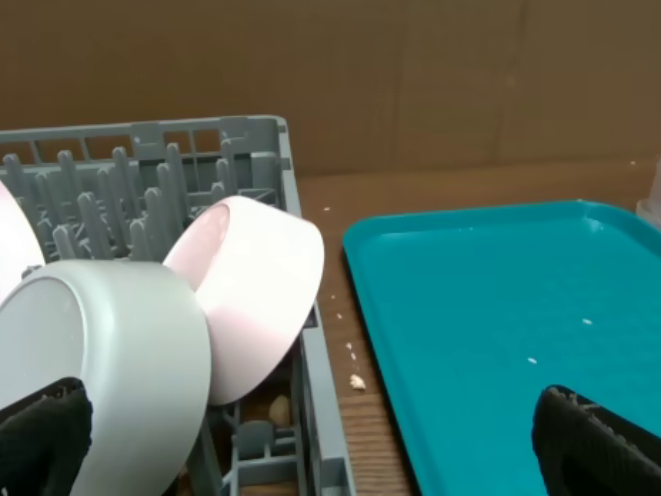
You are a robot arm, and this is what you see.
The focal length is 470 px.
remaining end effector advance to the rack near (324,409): 0.055 m.
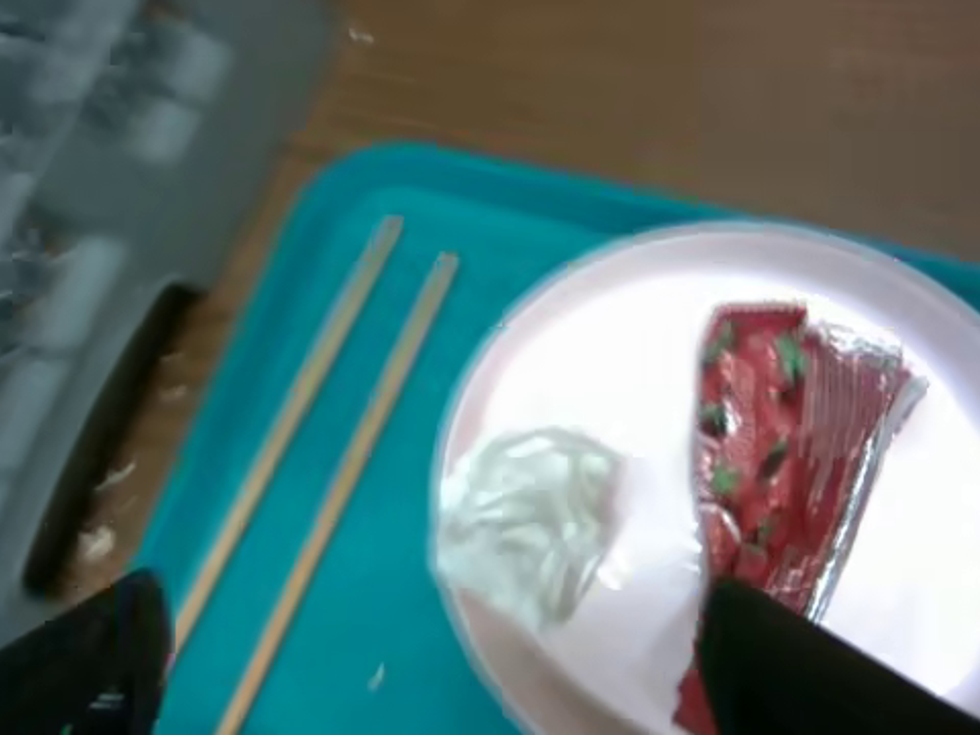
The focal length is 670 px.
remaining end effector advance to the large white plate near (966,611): 0.070 m.
